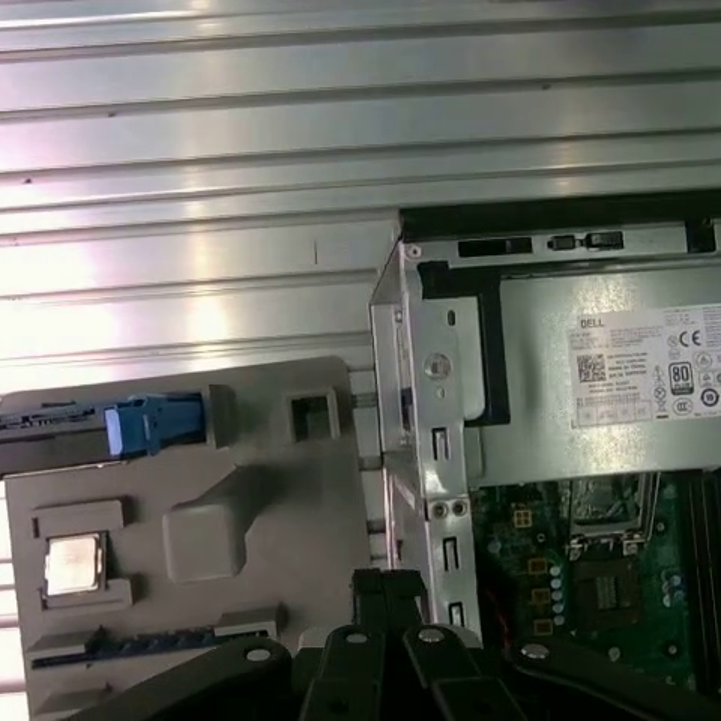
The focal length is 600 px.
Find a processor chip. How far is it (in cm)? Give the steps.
Location: (72, 562)
Edges: (45, 564), (102, 564)
Apparent size = 102 - 45 = 57 px
Real size ~ 3.4 cm
Depth = focal length * real size / apparent size = 600 * 3.4 / 57 = 35.8 cm
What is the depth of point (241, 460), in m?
0.368
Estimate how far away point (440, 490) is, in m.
0.206
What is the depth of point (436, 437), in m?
0.207
